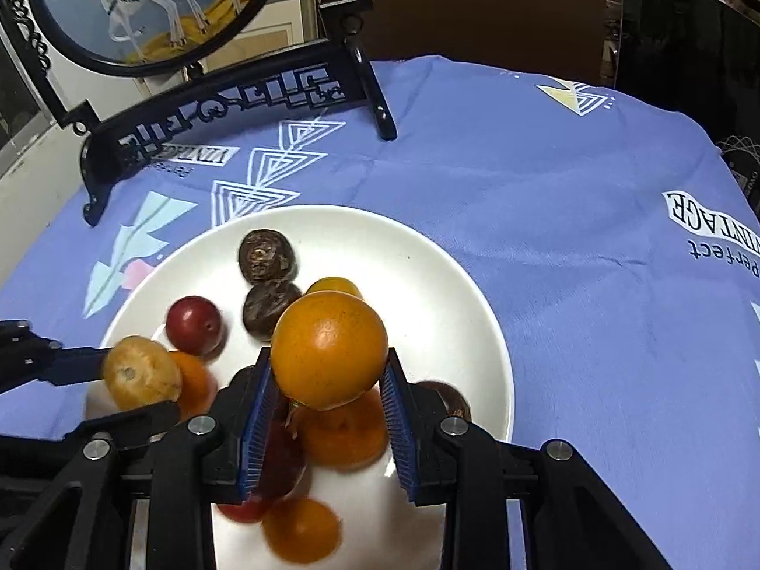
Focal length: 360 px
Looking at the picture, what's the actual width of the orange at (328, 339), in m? 0.035 m.
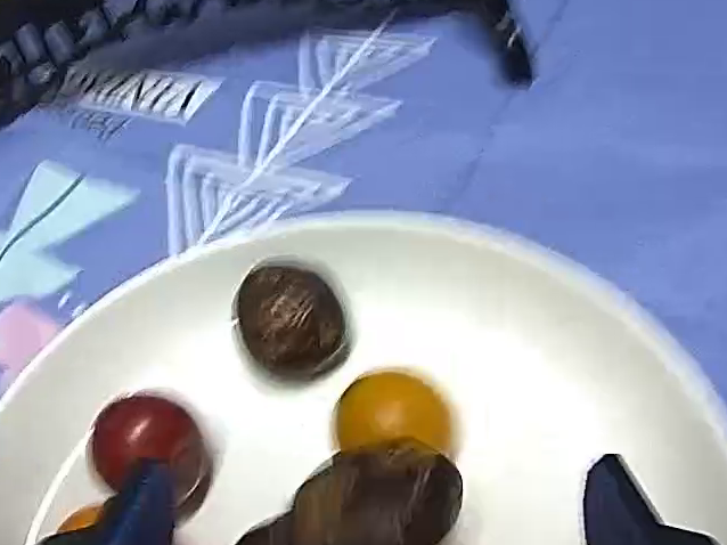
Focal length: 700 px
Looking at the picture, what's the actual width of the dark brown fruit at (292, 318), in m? 0.036 m.
